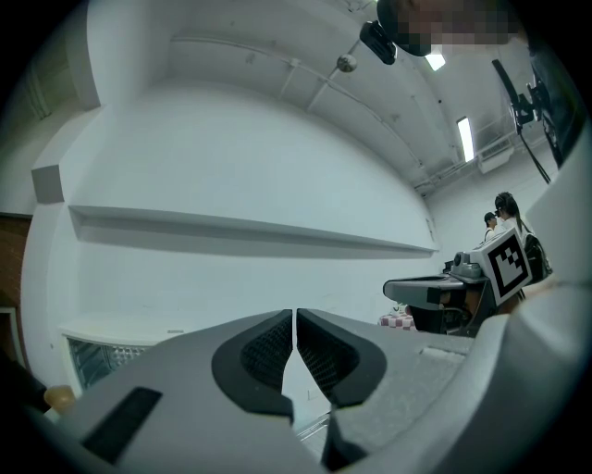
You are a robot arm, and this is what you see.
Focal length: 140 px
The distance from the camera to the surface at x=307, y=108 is 1.29m.
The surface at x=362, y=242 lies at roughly 1.19m from the camera.
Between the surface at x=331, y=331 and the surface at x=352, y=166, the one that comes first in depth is the surface at x=331, y=331.
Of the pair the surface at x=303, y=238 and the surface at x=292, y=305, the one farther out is the surface at x=303, y=238.
